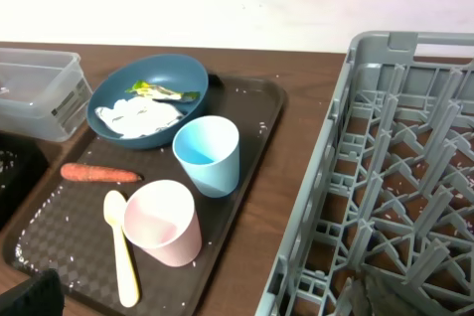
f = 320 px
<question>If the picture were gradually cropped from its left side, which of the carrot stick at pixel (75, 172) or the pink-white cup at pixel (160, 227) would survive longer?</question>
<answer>the pink-white cup</answer>
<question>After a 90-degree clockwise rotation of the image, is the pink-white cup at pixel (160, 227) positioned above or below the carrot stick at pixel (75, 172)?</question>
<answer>below</answer>
